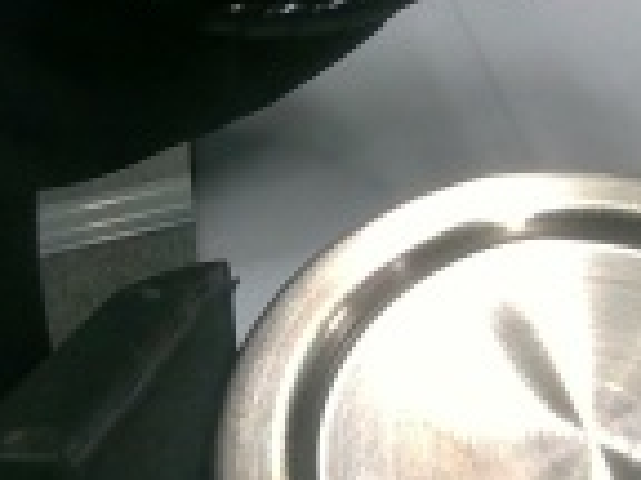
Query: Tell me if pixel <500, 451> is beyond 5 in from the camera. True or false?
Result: false
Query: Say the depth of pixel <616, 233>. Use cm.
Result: 9.2 cm
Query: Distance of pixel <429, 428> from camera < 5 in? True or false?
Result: true
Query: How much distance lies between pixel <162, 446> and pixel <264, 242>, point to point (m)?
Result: 0.227 m
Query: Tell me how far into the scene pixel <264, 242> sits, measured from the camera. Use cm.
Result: 30.4 cm
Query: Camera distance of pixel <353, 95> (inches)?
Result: 13.8 in
